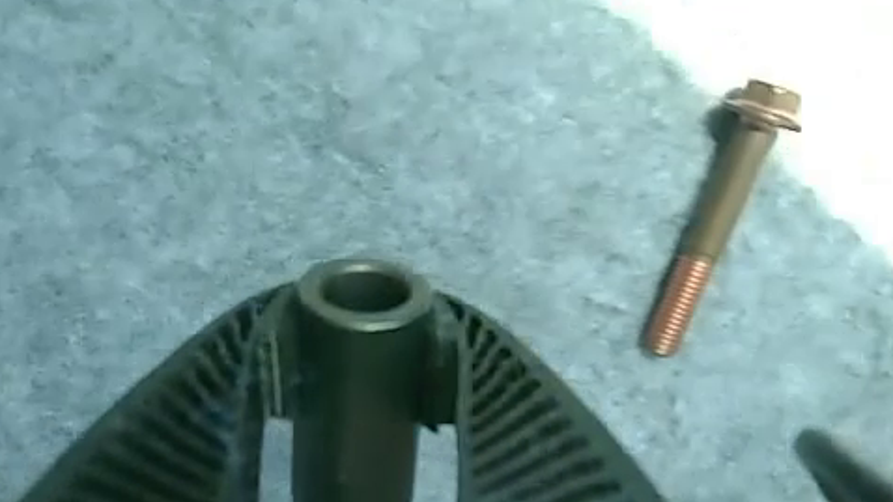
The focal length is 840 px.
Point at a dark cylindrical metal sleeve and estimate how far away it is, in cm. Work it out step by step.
Location: (339, 486)
Endpoints: (296, 396), (419, 396)
Apparent size = 419 - 296 = 123 px
Real size ≈ 1.7 cm
Distance from the camera = focal length · real size / apparent size = 840 · 1.7 / 123 = 11.6 cm
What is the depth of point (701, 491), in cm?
22.9
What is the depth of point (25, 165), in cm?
21.8
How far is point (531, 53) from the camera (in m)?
0.216
